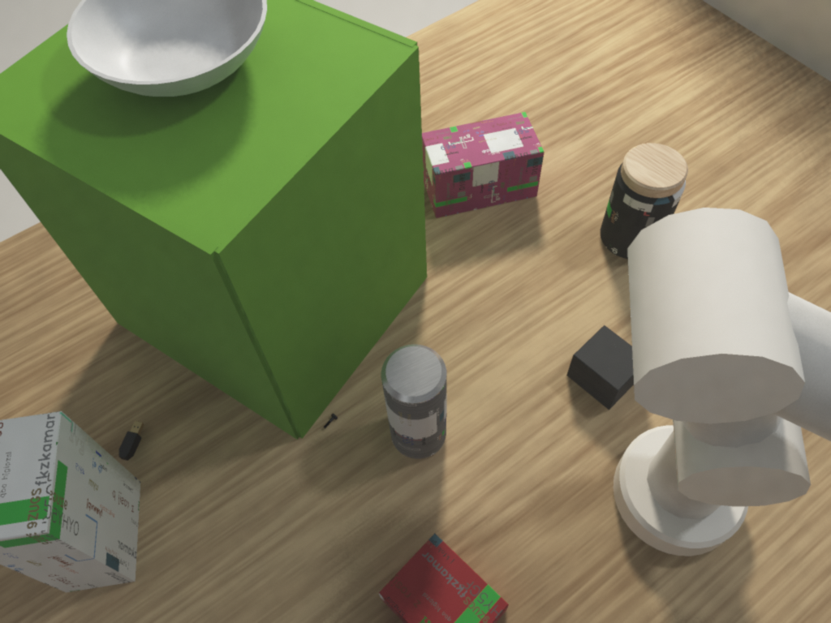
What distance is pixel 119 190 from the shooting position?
466 mm

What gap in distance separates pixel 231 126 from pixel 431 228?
0.360 meters

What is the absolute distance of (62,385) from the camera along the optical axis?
2.402 feet

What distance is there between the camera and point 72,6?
244.7 cm

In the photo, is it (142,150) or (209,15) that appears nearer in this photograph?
(142,150)

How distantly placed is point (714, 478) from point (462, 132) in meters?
0.466

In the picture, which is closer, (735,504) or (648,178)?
(735,504)

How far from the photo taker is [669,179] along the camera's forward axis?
69.4 centimetres

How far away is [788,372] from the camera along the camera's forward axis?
1.157 feet

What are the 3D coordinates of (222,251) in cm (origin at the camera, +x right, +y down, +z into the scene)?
(-11.8, -3.7, 43.9)

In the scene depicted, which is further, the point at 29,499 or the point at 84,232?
the point at 84,232

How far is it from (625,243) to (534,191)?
0.419 feet

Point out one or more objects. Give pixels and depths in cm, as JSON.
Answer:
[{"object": "plug", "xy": [131, 441], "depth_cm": 68.4}]

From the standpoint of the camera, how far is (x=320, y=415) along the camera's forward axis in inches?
27.75

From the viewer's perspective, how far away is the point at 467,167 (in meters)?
0.769

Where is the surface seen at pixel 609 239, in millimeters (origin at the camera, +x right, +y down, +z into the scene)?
(210, -78, 778)

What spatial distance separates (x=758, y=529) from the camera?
2.079 feet

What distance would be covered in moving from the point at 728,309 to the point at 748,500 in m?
0.223
